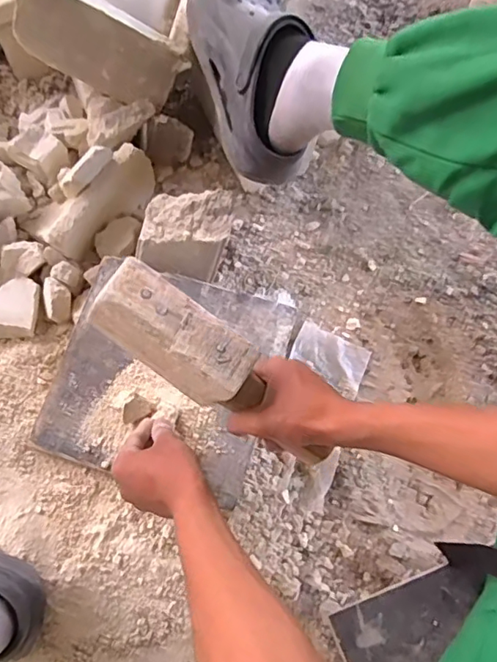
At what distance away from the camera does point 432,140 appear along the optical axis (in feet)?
1.59

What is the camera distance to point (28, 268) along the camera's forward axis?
2.149ft

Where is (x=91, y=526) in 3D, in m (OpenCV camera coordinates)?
(-0.169, 0.212, 0.539)

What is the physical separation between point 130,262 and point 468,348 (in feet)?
1.52

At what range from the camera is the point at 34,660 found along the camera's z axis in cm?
47.8

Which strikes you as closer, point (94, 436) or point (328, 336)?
point (94, 436)

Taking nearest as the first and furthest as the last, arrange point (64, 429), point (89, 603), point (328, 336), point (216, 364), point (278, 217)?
point (216, 364)
point (89, 603)
point (64, 429)
point (328, 336)
point (278, 217)

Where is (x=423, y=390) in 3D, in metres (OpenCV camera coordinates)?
(0.221, 0.079, 0.681)

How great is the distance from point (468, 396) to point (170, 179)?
1.633 ft

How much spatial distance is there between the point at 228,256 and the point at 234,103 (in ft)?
0.62

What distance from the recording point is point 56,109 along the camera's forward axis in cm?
77.6

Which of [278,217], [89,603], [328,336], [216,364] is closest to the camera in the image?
[216,364]

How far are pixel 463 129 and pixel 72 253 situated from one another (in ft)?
1.50

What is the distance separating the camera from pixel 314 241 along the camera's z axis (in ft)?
2.49

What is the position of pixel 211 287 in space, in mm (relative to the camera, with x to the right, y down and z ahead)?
(-45, -49, 635)

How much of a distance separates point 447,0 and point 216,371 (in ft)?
2.60

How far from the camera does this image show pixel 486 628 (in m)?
0.36

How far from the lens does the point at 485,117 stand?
1.473 ft

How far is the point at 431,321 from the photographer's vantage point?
70.7 cm

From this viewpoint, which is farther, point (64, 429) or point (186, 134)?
point (186, 134)

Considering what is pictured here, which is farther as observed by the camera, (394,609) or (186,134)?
(186,134)

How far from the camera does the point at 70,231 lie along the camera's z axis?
65.6 cm

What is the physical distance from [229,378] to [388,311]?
0.35m
